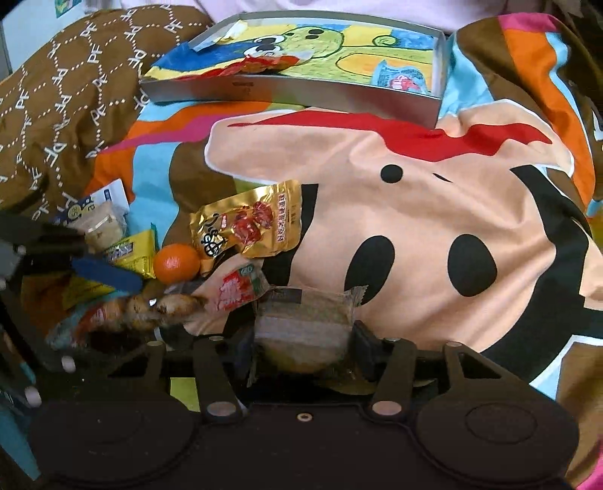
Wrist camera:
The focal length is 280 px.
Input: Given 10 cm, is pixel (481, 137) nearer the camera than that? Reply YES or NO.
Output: NO
